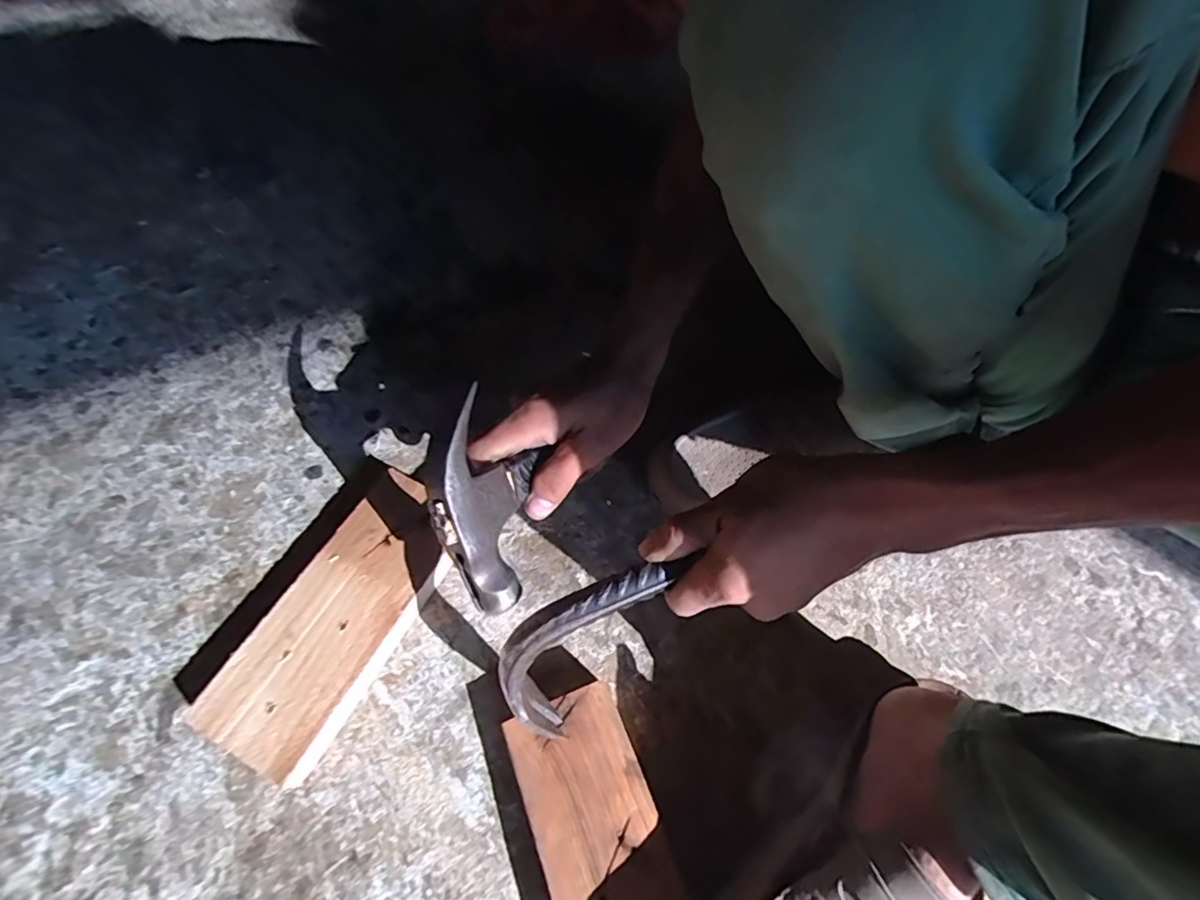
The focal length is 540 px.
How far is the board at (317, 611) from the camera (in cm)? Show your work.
Edge pixels: (423, 486), (233, 755)
Real span ≈ 23.3 cm
Span in the image = √((423 − 233)² + (755 − 486)²) = 329 px
Depth = focal length × real span ÷ span in the image = 540 × 23.3 ÷ 329 = 38.2 cm
